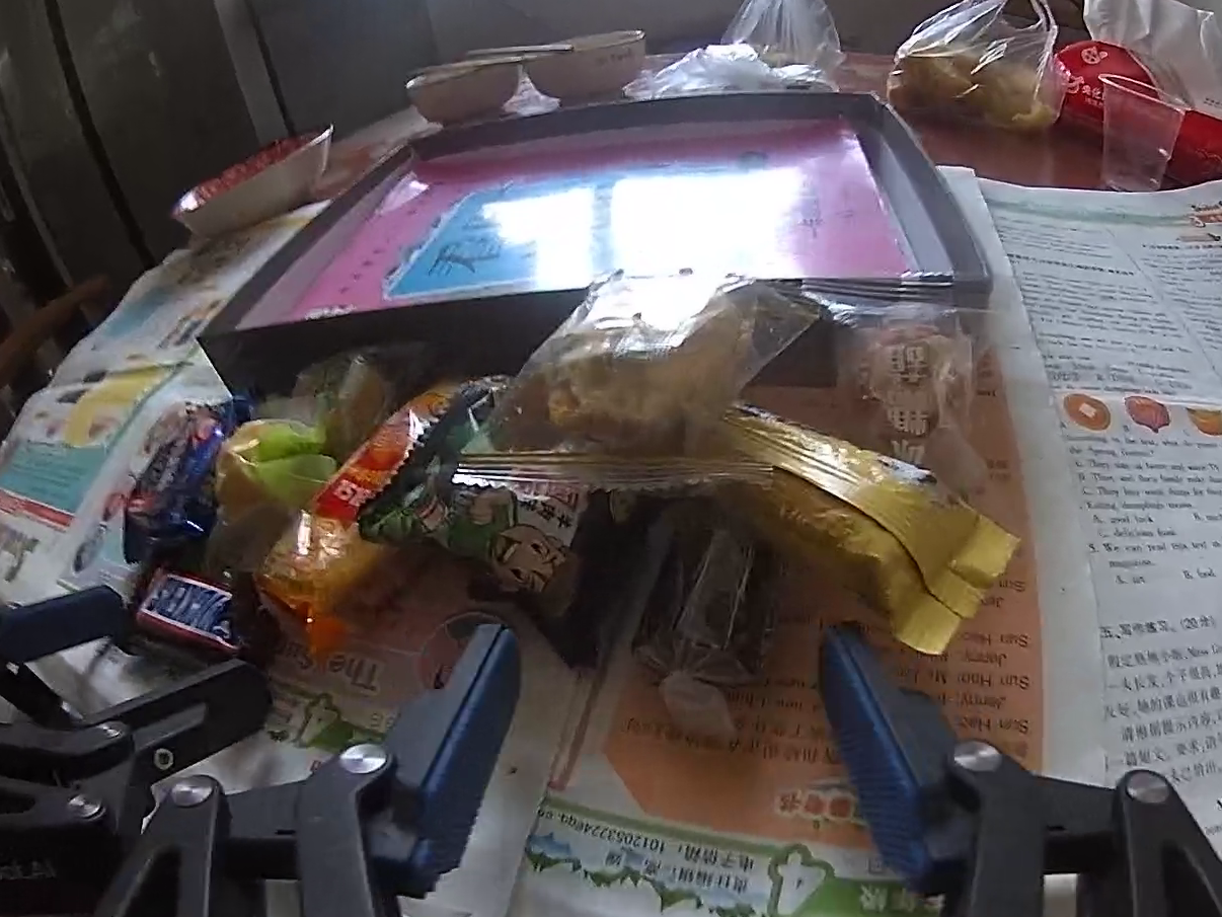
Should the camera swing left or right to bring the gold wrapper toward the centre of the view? Right.
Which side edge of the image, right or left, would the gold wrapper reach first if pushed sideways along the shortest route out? Right.
